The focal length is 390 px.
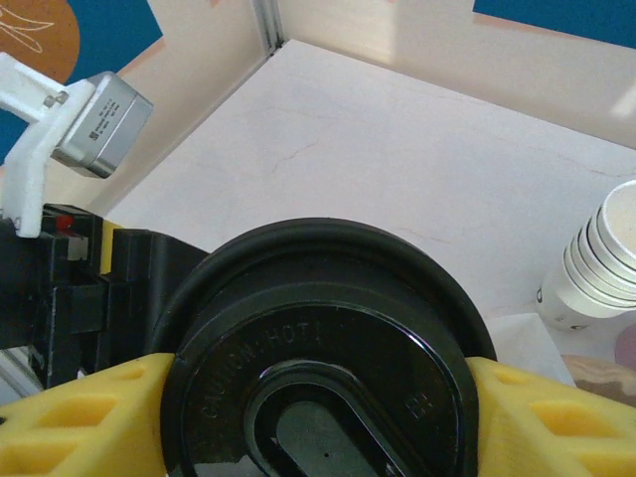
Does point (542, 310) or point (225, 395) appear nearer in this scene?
point (225, 395)

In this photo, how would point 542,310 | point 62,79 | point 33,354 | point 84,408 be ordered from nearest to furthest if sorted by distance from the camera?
point 84,408
point 33,354
point 542,310
point 62,79

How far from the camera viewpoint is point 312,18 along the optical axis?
2.442 ft

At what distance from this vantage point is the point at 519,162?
1.899ft

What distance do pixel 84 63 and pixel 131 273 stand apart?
51.4 cm

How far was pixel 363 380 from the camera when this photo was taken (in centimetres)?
7.9

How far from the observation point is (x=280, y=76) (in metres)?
0.738

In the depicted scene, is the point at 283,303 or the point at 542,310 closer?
the point at 283,303

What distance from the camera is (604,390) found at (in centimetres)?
36.8

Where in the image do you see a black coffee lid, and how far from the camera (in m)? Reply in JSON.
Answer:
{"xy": [318, 349], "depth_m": 0.078}

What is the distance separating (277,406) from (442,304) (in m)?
0.044

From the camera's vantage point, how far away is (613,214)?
1.031ft

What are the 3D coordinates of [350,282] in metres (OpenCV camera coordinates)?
(0.007, 0.009, 0.079)

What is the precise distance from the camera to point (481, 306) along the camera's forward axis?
47.7 centimetres

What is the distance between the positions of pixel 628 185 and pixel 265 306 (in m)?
0.372

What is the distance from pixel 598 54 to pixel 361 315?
0.635 metres

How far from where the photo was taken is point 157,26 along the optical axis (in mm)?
605

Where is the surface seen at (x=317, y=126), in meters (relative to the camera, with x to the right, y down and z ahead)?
(0.002, -0.189, 0.660)
